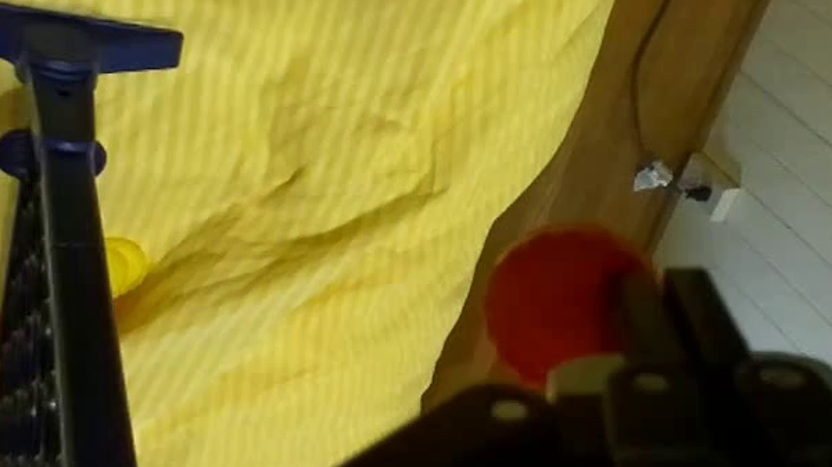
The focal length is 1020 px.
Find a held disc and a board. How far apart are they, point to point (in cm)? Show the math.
Held disc: pixel (556, 304), depth ≈ 16.8 cm
Board: pixel (89, 360), depth ≈ 28.0 cm
Offset across the image ≈ 12.3 cm
Depth offset = 28.0 - 16.8 = 11.2 cm
Distance = √(offset across the image² + depth offset²) = √(12.3² + 11.2²) = 16.6 cm
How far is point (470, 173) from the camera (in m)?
0.497
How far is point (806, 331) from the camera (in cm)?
171.1
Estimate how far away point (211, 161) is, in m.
0.467
